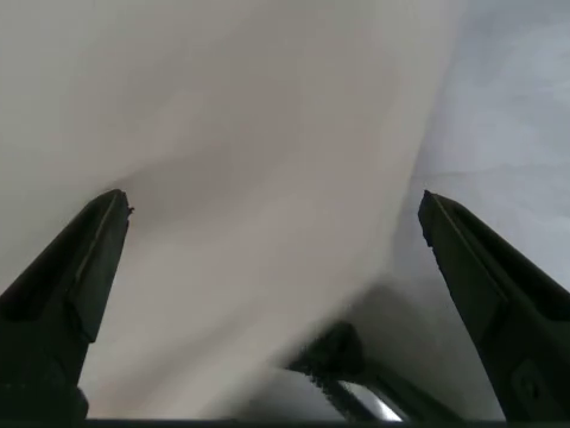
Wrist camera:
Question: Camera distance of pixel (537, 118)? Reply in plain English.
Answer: Approximately 0.580 metres.

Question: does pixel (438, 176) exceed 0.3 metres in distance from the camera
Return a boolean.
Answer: True

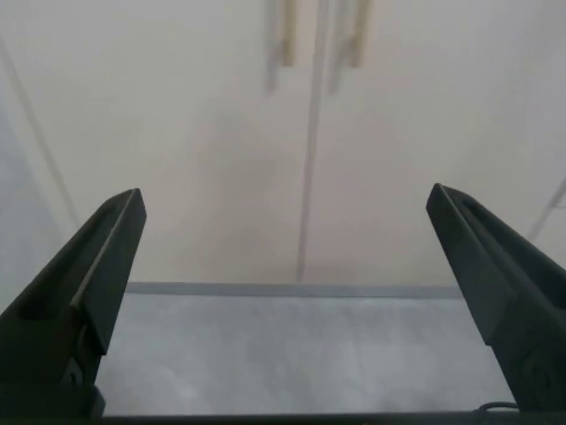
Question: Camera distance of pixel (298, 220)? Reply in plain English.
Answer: Approximately 0.624 metres.

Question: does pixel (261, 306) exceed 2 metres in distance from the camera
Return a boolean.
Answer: False

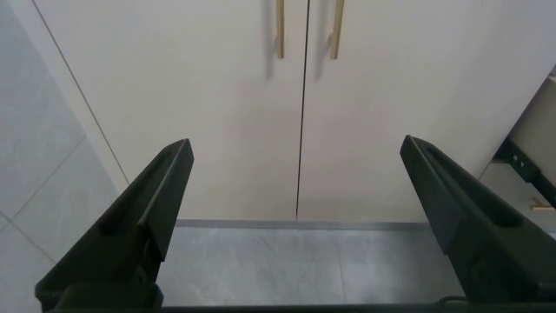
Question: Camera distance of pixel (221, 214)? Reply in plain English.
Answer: Approximately 0.697 metres.

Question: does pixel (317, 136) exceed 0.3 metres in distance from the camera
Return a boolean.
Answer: True

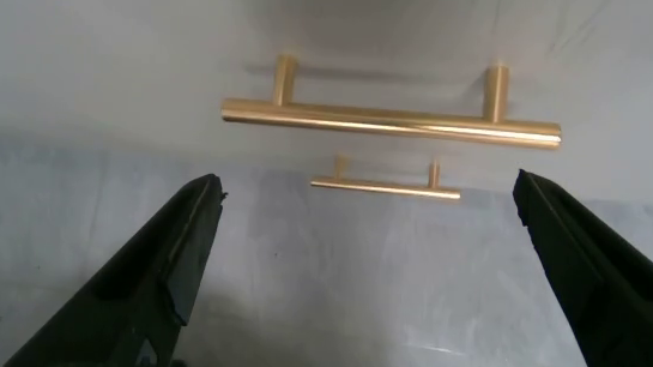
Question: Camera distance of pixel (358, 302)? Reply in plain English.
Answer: Approximately 0.554 metres.

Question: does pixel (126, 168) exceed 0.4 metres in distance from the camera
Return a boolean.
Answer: True

